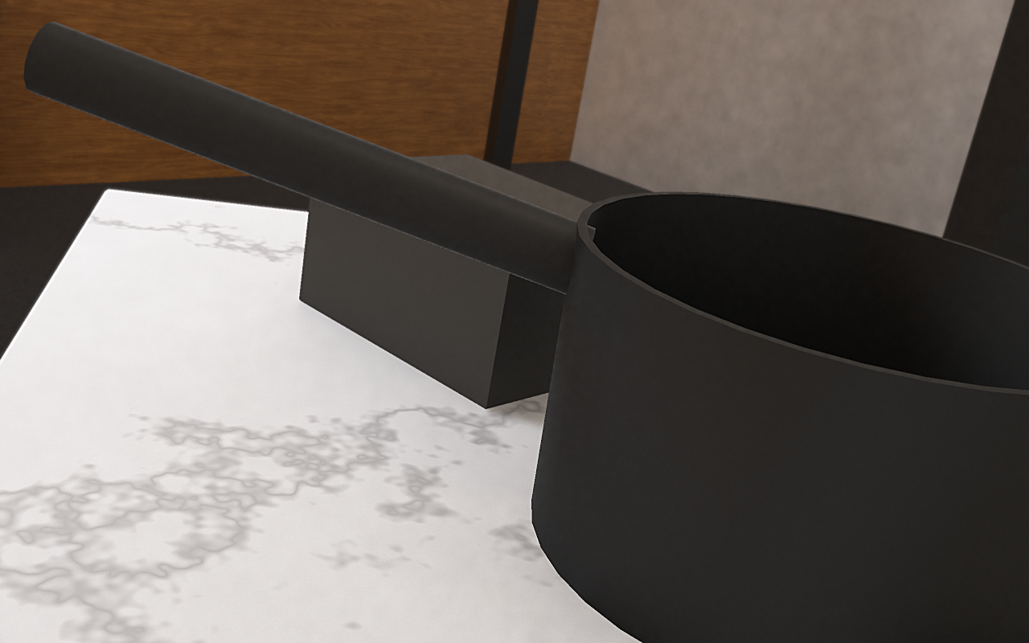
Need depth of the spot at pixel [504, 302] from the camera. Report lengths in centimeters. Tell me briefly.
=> 42.4cm.
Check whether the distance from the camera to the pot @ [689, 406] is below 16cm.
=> no
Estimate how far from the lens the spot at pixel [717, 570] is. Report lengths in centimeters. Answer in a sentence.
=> That's 29.7cm.
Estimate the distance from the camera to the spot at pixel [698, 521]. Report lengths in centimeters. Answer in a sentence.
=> The spot at pixel [698, 521] sits about 29.6cm away.
